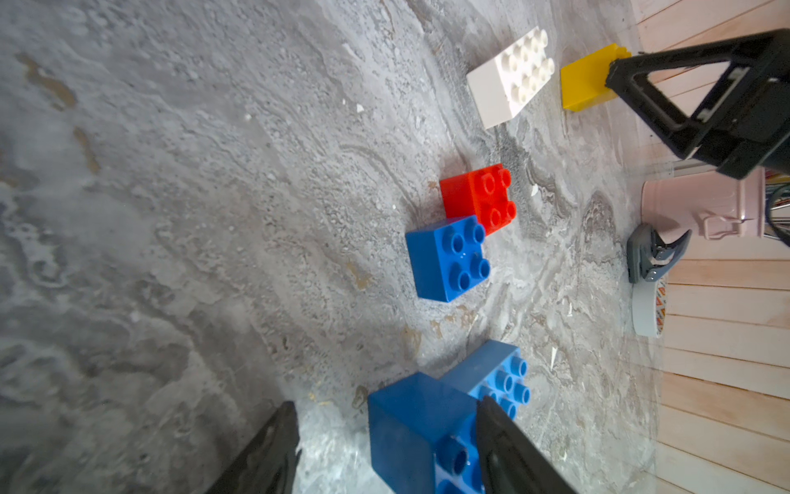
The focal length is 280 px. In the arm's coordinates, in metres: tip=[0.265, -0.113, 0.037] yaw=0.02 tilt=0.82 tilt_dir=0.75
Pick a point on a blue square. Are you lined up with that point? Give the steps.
Blue square: at (410, 431)
Going straight down, the gripper lands at: (352, 386)
Gap right in the image ≈ 0.009 m
Gap up in the image ≈ -0.008 m
Image right, in the arm's axes = (cos(yaw), sin(yaw)) = (cos(0.02), sin(0.02)) = (1.000, 0.020)
Image up, in the arm's axes = (-sin(yaw), cos(yaw)) = (-0.020, 1.000)
Move = gap right × image right + gap up × image up = 0.009 × (1.000, 0.020) + (-0.008) × (-0.020, 1.000) = (0.009, -0.008) m
Target = tip + move = (0.265, -0.113) + (0.009, -0.008) = (0.274, -0.121) m
Length of the move = √(0.009² + (-0.008)²) = 0.012 m
Lined up (within 0.02 m)? 0.012 < 0.02, so yes
